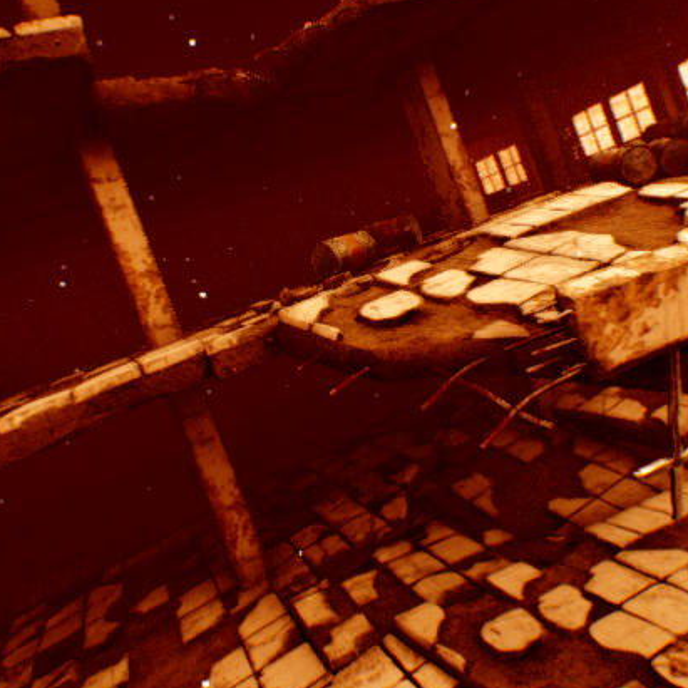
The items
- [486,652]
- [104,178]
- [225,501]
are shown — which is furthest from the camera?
[225,501]

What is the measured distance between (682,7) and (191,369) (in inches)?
499

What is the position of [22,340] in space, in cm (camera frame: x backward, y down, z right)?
(-1244, -13, -766)

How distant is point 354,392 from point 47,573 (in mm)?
7266

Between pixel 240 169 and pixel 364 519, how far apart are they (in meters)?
6.88

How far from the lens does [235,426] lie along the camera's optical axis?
14512mm

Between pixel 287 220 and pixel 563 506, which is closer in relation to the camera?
pixel 563 506

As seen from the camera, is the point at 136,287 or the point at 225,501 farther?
the point at 225,501

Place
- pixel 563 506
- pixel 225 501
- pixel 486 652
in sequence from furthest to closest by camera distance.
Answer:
1. pixel 563 506
2. pixel 225 501
3. pixel 486 652

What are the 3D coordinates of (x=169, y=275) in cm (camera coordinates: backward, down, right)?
(-1377, -186, -461)

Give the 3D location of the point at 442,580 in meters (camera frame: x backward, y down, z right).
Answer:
(-6.02, 2.39, 1.00)

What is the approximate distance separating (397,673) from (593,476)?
3993 millimetres

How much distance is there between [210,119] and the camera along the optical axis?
674 centimetres

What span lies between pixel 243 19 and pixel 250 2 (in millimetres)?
597

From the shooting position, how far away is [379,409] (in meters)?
11.6

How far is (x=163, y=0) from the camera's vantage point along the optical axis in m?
8.66

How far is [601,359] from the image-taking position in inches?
106

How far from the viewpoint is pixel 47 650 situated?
7.21 meters

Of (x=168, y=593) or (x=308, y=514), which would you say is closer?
(x=168, y=593)

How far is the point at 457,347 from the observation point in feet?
12.3

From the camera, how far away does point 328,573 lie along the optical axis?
22.3 feet

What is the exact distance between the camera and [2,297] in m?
12.2

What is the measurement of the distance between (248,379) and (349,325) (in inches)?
423
